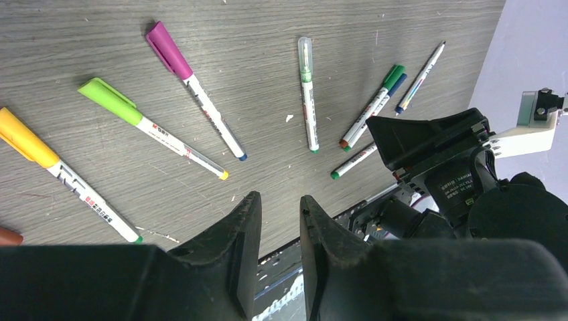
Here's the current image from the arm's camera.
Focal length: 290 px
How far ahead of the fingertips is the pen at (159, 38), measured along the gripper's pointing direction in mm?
109
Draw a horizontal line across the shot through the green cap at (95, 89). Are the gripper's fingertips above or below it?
below
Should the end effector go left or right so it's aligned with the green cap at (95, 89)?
left
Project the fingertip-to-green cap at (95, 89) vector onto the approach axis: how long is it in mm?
73
